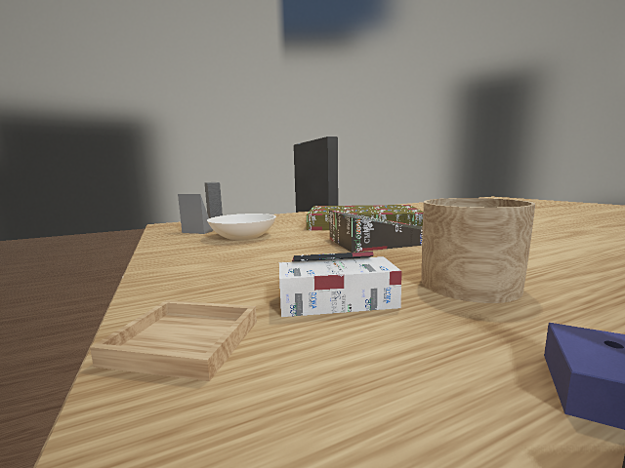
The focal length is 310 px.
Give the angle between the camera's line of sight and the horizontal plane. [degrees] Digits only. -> 11
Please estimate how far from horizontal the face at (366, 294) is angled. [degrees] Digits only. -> 90
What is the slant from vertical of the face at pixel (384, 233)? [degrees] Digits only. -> 0
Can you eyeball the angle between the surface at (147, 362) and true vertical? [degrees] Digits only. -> 0
